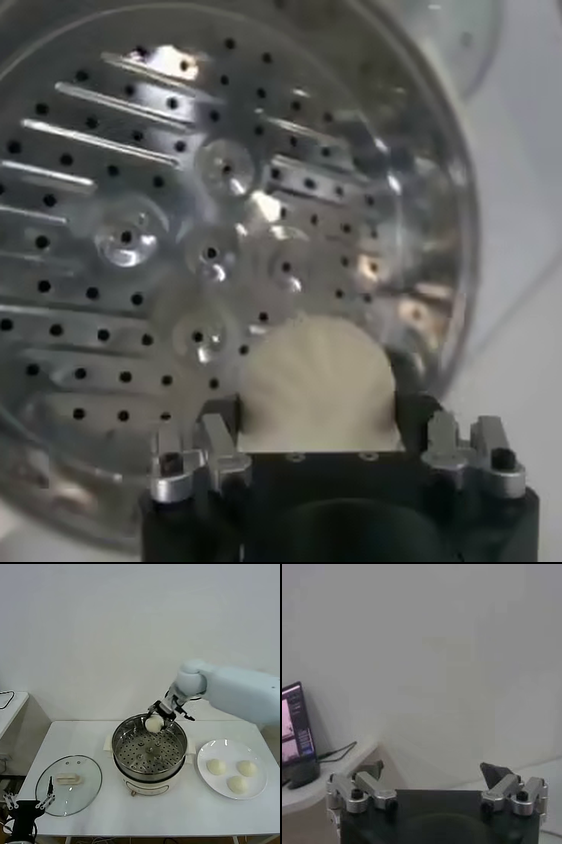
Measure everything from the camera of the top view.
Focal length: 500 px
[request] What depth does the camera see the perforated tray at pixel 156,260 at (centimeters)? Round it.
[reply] 30 cm or so.
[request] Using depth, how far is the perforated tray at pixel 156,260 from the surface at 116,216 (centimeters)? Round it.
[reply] About 3 cm.
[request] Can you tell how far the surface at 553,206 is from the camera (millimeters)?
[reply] That's 632 mm.
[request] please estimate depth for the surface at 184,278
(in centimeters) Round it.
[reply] About 30 cm from the camera.
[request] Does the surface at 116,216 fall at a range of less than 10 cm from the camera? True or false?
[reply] false
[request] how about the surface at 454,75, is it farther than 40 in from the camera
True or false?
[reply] false
